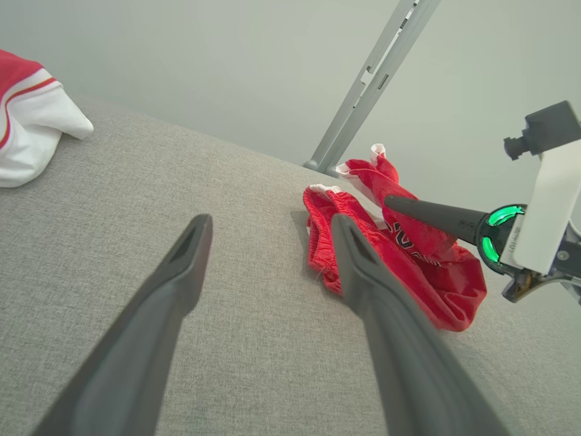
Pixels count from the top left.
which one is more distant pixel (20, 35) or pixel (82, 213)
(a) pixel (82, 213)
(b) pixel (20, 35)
b
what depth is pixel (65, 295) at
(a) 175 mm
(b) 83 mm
a
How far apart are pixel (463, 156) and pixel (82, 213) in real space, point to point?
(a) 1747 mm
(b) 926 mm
b
